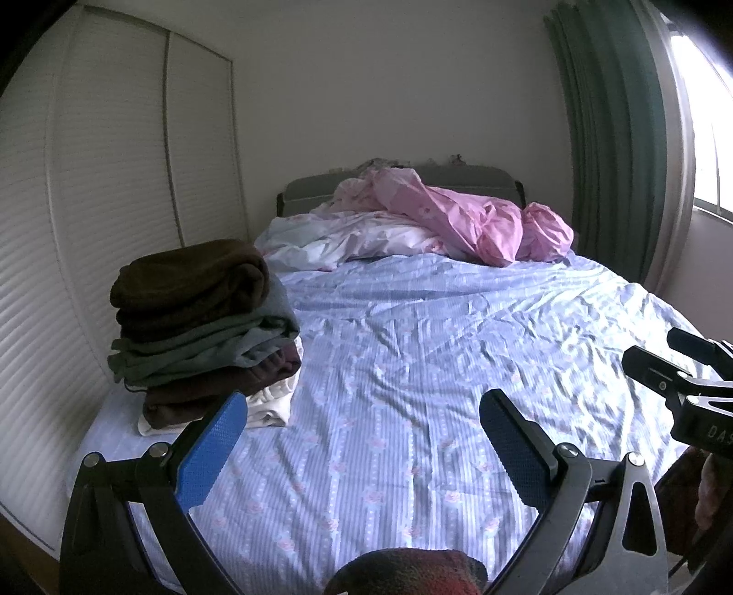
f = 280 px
The point at column 344, row 493 is how far from the point at column 307, row 384 (meters)? Just the number.
0.240
Please give distance of the point at column 439, row 332 from the blue sheet seen at column 435, row 366. Answer in meters. Just the number. Answer None if you can't see it.
0.116
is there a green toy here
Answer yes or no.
no
What's the range from the camera to the point at column 523, row 395 (meters)? Just the number.
0.423
